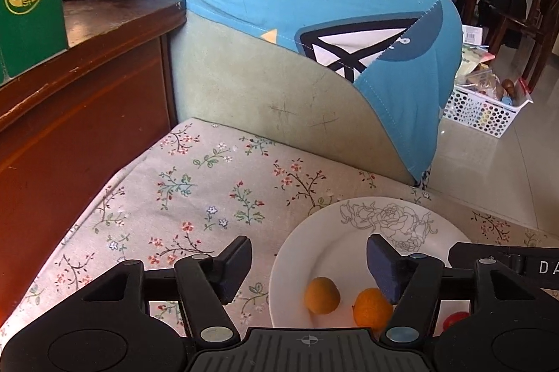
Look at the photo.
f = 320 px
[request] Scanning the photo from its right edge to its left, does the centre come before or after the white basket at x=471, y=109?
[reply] after
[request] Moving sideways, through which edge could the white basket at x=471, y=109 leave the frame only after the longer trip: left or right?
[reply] left
